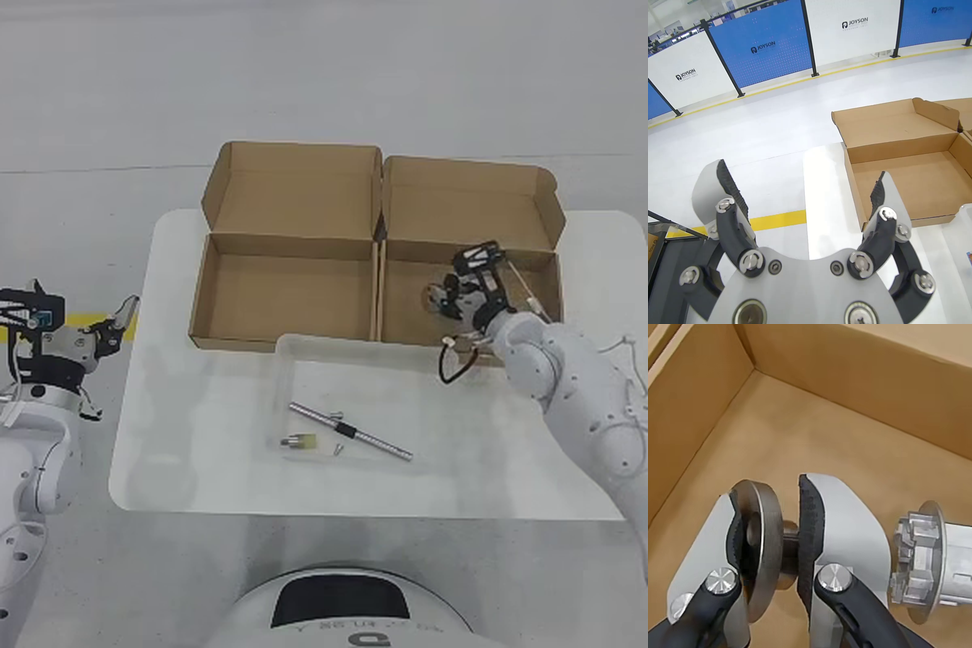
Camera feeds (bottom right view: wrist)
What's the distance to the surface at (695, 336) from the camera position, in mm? Estimated at 187 millimetres.
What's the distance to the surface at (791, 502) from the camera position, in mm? Estimated at 214 millimetres.
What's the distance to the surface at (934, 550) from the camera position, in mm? Estimated at 147 millimetres.
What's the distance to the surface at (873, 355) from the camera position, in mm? Estimated at 177 millimetres.
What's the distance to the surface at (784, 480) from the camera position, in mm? Estimated at 220 millimetres.
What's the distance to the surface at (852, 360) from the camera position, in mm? Estimated at 187 millimetres.
